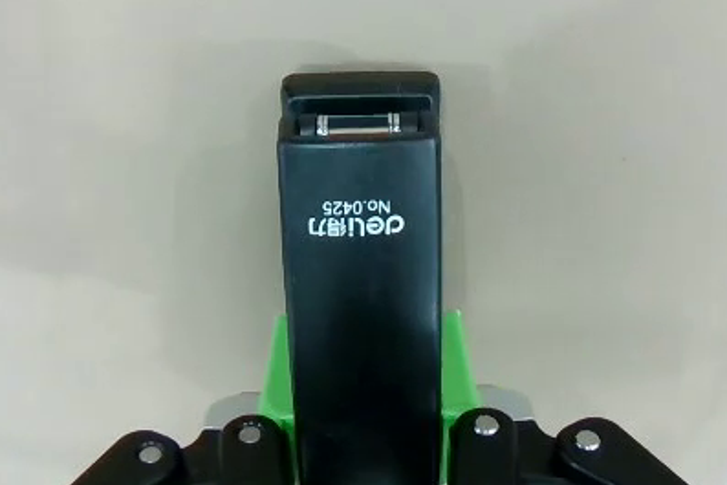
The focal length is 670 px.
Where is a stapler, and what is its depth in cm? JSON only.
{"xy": [359, 302], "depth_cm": 11.6}
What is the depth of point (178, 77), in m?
0.144
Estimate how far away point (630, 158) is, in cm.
14.0
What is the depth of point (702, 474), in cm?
19.0
